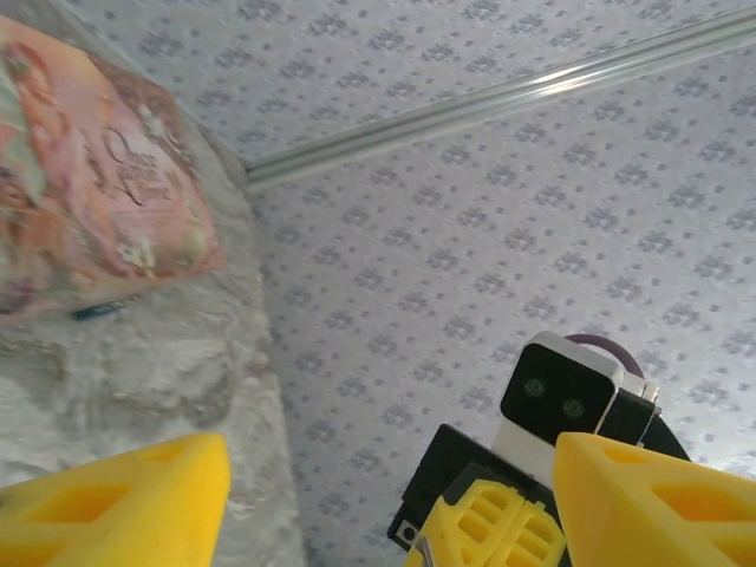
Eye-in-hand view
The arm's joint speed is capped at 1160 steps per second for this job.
How far ahead along the tool axis is the pink box at column 83, row 177 from the TCP in centimeters? No need to be exact. Answer in a sentence. -> I'd say 24 cm.
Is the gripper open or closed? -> The gripper is open.
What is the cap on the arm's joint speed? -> 1160 steps per second
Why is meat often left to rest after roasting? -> Resting helps the meat keep its juices when it is sliced.
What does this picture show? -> A view past yellow gripper fingers shows a pink, picture-covered package on a crumpled pale cloth, next to a surface with a small purple-grey floral pattern and a shiny metal strip.
How far do I need to slide sideways to line up with the pink box at column 83, row 177 in centimeters? No need to be exact. Tell me briefly. -> Looks like 20 cm to the left.
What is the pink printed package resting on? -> It is resting on the crumpled pale grey cloth.
